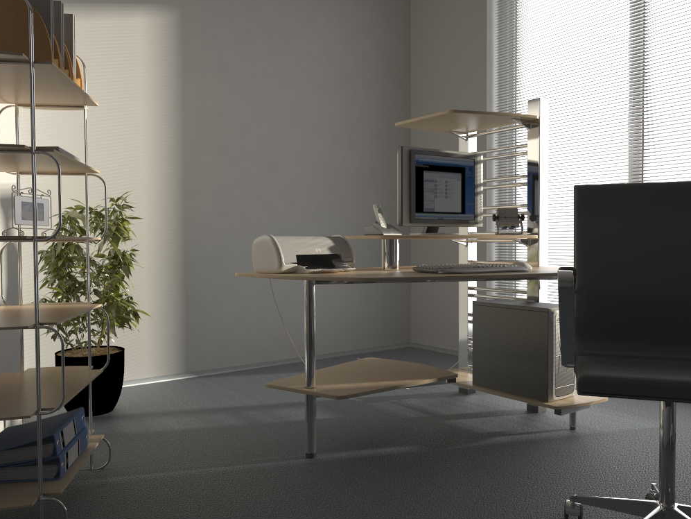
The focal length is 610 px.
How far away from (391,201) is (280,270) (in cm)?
259

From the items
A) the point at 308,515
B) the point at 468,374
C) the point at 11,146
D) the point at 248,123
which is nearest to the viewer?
the point at 11,146

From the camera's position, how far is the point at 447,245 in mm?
4735

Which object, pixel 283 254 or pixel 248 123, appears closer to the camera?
pixel 283 254

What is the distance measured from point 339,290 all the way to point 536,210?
1.93 metres

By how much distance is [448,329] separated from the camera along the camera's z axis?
4744 millimetres

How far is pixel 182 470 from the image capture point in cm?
232

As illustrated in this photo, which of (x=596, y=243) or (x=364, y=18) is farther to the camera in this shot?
(x=364, y=18)

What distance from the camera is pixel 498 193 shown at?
14.7 ft

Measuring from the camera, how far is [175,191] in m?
3.87

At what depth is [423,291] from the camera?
4.95 metres

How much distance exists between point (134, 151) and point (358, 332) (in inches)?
83.1

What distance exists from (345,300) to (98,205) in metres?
1.91

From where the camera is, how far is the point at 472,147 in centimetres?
343

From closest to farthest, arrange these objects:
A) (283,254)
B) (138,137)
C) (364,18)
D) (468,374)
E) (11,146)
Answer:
(11,146) < (283,254) < (468,374) < (138,137) < (364,18)

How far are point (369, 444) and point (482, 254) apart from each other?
2.20 metres

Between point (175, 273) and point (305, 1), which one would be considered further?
point (305, 1)

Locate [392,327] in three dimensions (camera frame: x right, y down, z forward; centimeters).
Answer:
(38, 55, 496)

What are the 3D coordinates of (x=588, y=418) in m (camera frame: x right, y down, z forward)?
(1.18, 0.77, 2.98)

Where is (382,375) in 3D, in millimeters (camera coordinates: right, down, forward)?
(160, 502, 2674)

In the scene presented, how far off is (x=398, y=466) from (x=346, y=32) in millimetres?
3398

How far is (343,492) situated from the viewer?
2.11 m

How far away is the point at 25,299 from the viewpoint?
11.1 feet
